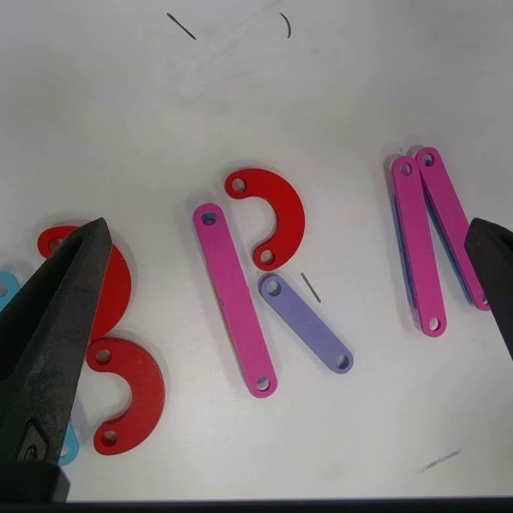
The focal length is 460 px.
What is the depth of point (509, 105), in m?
0.356
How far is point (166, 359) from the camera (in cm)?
29.4
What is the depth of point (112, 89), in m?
0.285
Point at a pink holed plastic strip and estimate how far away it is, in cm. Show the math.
Position in the image: (223, 266)
Edge pixels: (203, 204), (266, 396)
Size in pixels = sqrt((266 - 203)**2 + (396 - 204)**2) = 202 px
Physical size ~ 13.1 cm
Distance from the camera = focal length * physical size / size in pixels = 460 * 13.1 / 202 = 29.8 cm
